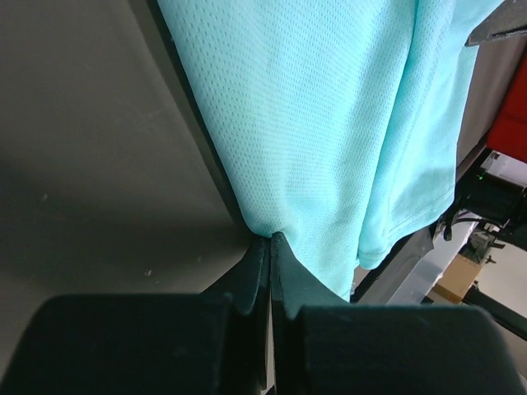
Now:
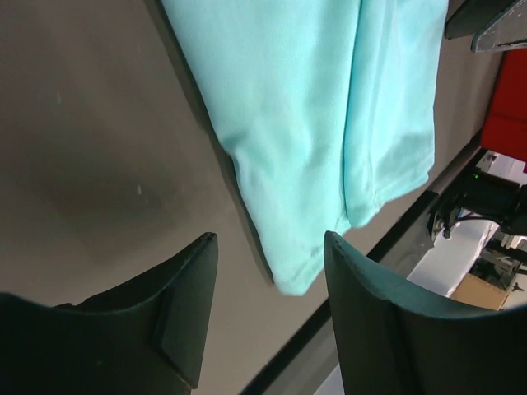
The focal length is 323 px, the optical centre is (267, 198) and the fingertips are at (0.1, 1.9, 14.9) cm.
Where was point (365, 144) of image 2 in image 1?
[387, 195]
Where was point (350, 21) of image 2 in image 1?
[392, 81]
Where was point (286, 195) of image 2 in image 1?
[307, 256]
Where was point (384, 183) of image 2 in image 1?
[397, 223]
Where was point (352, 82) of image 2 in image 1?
[385, 140]
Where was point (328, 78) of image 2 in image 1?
[362, 139]
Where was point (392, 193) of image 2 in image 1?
[405, 232]
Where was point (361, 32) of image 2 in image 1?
[402, 90]
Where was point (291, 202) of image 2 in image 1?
[312, 258]
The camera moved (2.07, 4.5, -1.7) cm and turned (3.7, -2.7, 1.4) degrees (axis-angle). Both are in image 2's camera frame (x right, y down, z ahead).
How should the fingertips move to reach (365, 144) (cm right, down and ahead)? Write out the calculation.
Same point in image 1: (387, 195)
Lens distortion: small
Without the rotation = (387, 195) rotated by (-3.7, 2.7, -1.4) degrees = (405, 213)
Shift in y = 213 - 144 = 69 px
Pixels from centre = 213 - 198 = 15 px
Depth = (focal length * move down - pixels from centre * move ahead) / shift = (323 * 4.5 - 15 * (-1.7)) / 69 = (1453.5 - (-25.5)) / 69 = 1479 / 69 = 21.4 cm
Right of the camera = (x - centre x) * depth / focal length = (365 - 267) * 21.4 / 323 = 6.5 cm
Down from the camera = (y - centre y) * depth / focal length = (144 - 198) * 21.4 / 323 = -3.6 cm
From the fingertips = (right, down, depth) - fingertips = (6.5, -3.6, 21.4) - (0.1, 1.9, 14.9) = (6.4, -5.5, 6.5) cm
Between the fingers? no
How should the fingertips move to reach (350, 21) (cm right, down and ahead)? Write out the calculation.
Same point in image 1: (392, 81)
Lens distortion: small
Without the rotation = (392, 81) rotated by (-3.7, 2.7, -1.4) degrees = (404, 99)
Shift in y = 99 - 21 = 78 px
Pixels from centre = 99 - 198 = -99 px
Depth = (focal length * move down - pixels from centre * move ahead) / shift = (323 * 4.5 - (-99) * (-1.7)) / 78 = (1453.5 - 168.3) / 78 = 1285.2 / 78 = 16.5 cm
Right of the camera = (x - centre x) * depth / focal length = (350 - 267) * 16.5 / 323 = 4.2 cm
Down from the camera = (y - centre y) * depth / focal length = (21 - 198) * 16.5 / 323 = -9.0 cm
From the fingertips = (right, down, depth) - fingertips = (4.2, -9.0, 16.5) - (0.1, 1.9, 14.9) = (4.1, -10.9, 1.6) cm
Between the fingers? no
